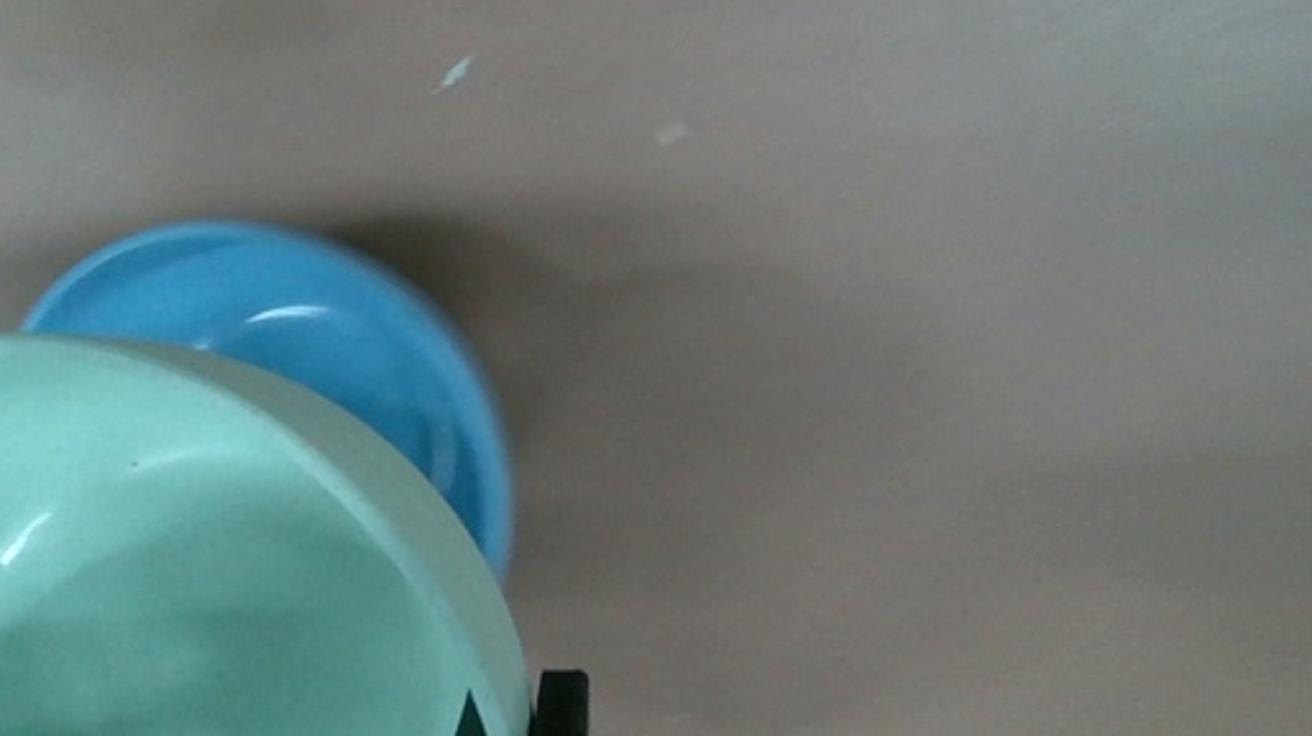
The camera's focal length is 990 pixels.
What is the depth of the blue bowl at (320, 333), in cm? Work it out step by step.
True size ≈ 11.4 cm
Edge pixels: (106, 248), (507, 459)
Apparent size = √((507 − 106)² + (459 − 248)²) = 453 px
Distance = focal length × true size / apparent size = 990 × 11.4 / 453 = 24.9 cm
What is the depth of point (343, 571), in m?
0.178
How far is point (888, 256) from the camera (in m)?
0.252
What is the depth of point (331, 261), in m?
0.252
